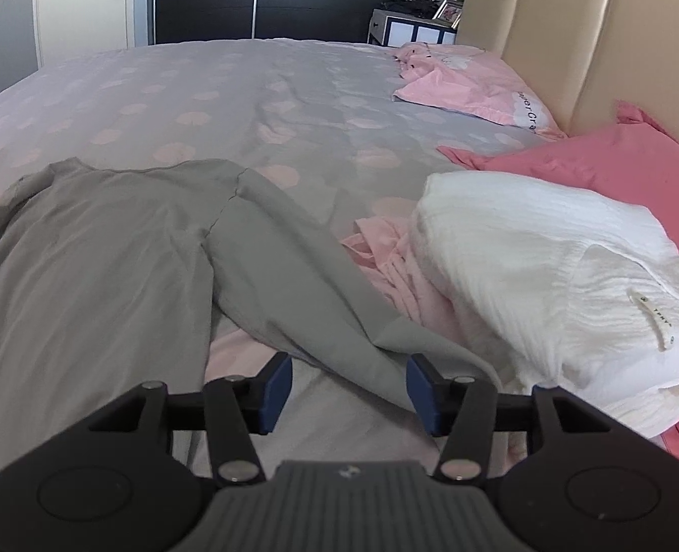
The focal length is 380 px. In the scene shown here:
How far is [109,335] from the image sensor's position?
0.935ft

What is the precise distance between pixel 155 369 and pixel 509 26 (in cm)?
140.9

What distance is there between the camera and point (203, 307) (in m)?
0.321

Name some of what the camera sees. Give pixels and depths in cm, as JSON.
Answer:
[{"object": "padded headboard", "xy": [610, 32], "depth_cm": 57.7}, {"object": "pink pillow", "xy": [659, 194], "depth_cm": 35.1}, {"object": "white folded cloth", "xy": [558, 285], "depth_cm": 18.1}, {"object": "grey garment", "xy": [104, 253], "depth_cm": 35.5}, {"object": "spotted bedcover", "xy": [205, 99], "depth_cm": 72.0}]

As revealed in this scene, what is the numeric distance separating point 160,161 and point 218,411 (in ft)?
1.745

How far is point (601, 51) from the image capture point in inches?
24.50

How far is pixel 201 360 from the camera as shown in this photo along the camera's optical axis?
11.09 inches

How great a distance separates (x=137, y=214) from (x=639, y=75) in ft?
3.115

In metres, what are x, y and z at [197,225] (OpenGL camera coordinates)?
(-0.160, 0.056, -0.404)

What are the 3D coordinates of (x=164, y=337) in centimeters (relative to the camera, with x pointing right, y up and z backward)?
(-14.7, -5.1, -29.3)

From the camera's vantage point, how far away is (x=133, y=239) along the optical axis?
0.377m

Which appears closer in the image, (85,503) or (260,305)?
(85,503)

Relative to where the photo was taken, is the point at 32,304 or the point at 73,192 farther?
the point at 73,192

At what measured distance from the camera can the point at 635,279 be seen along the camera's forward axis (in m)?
0.202

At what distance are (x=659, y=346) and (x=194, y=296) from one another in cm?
36.5

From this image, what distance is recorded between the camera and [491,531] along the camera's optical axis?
0.040 metres

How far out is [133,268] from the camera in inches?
13.60

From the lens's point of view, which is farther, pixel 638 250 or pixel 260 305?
pixel 260 305
